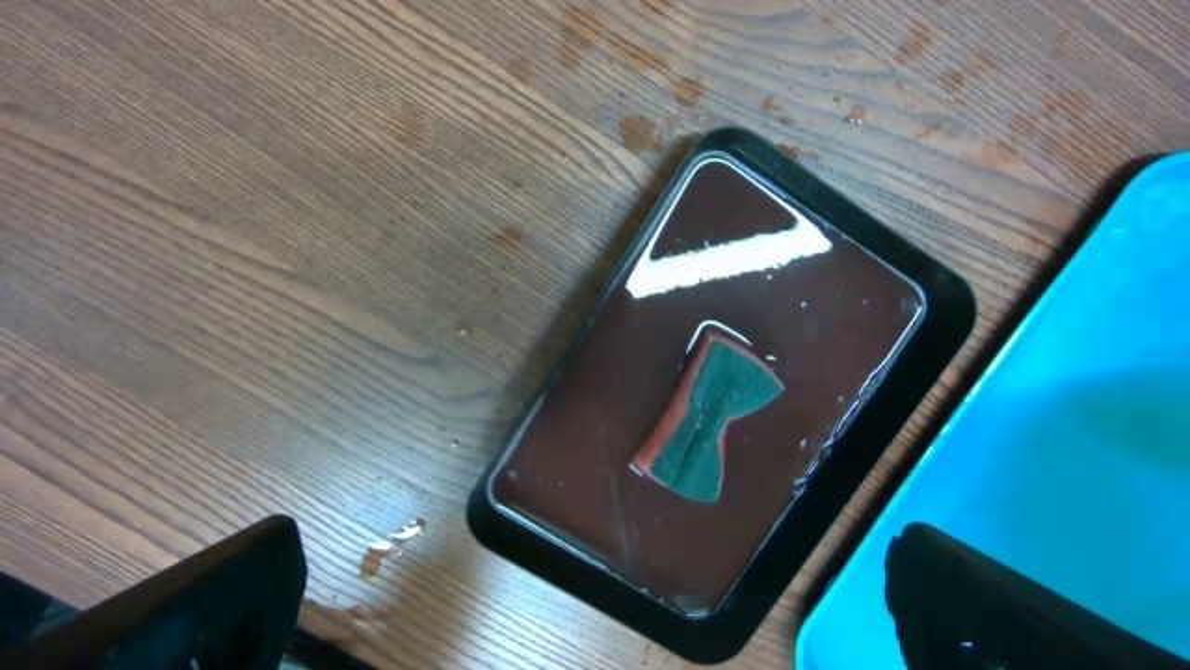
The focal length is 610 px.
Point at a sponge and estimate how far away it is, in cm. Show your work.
Location: (729, 384)
Opposite edges: (666, 487), (748, 350)
Span in pixels = sqrt((748 - 666)^2 + (487 - 350)^2) = 160 px
Real span: about 9.9 cm
Distance from the camera = focal length * real span / span in pixels = 610 * 9.9 / 160 = 37.7 cm
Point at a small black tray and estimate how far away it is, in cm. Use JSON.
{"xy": [709, 639], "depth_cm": 38.1}
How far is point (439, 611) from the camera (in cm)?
38.7
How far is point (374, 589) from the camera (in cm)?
38.3
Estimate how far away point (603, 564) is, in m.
0.383
